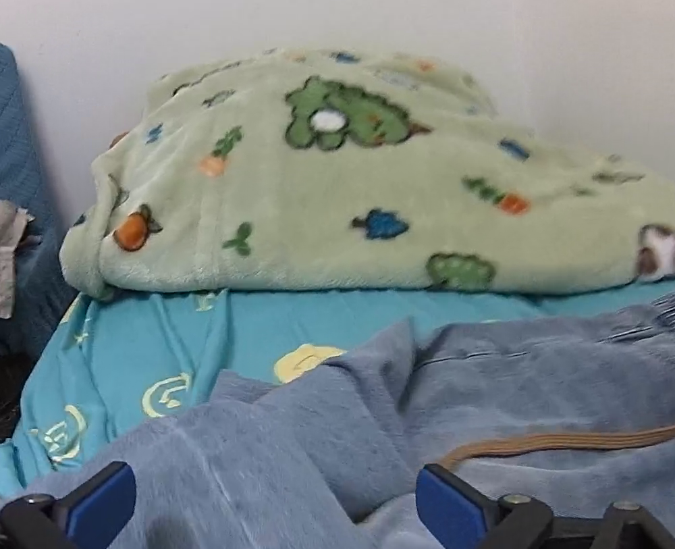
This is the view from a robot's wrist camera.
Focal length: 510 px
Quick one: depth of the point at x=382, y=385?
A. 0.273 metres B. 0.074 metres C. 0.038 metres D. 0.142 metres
A
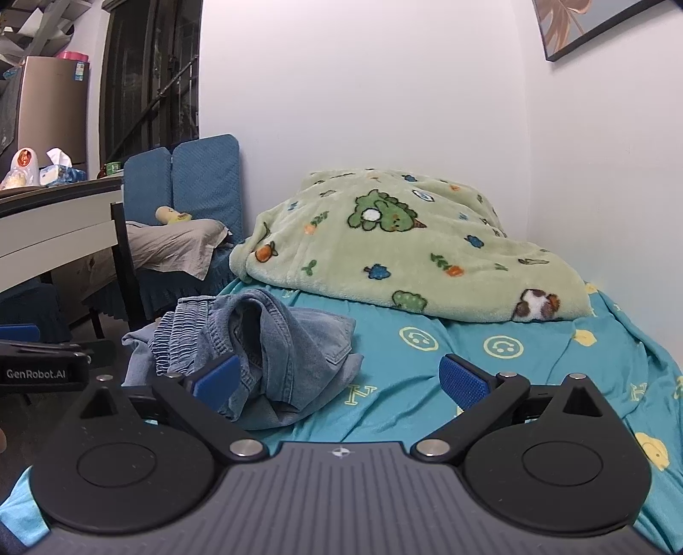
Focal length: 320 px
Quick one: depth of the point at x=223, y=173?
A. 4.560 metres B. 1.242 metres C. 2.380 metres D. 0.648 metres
B
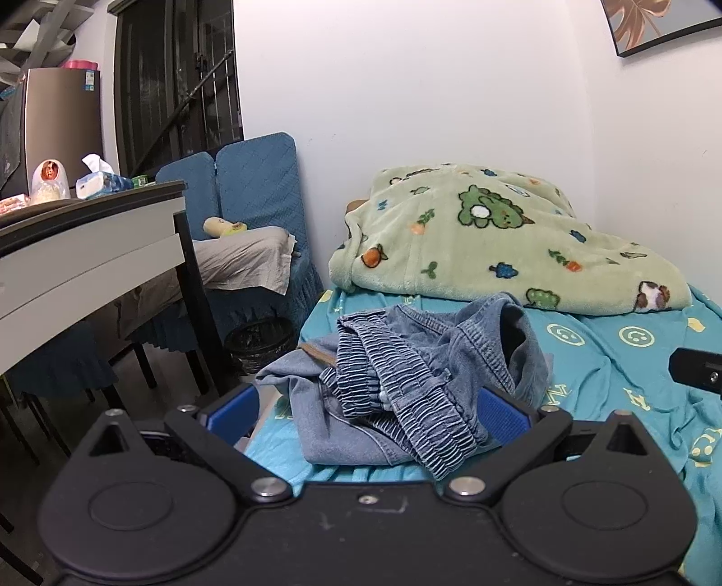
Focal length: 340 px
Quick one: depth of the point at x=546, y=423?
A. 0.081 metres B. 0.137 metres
A
